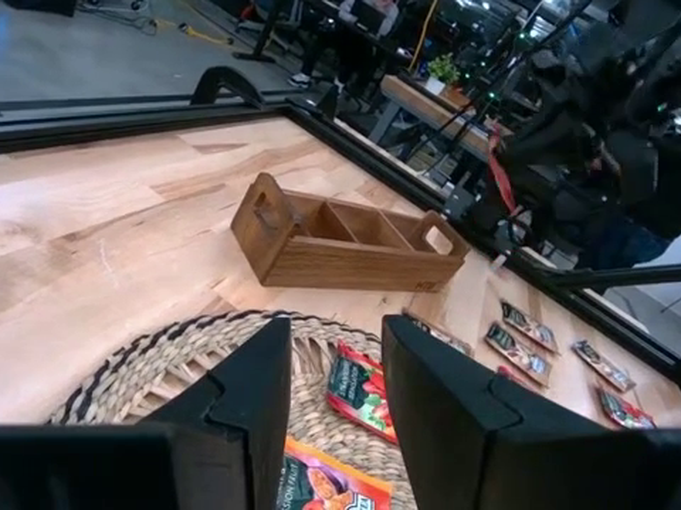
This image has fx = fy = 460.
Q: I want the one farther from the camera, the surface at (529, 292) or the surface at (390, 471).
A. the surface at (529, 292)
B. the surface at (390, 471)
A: A. the surface at (529, 292)
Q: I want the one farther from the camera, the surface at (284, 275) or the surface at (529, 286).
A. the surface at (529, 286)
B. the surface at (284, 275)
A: A. the surface at (529, 286)
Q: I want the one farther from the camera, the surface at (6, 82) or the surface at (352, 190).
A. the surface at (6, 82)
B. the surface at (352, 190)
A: A. the surface at (6, 82)
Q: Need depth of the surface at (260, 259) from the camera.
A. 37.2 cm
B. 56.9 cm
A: A. 37.2 cm
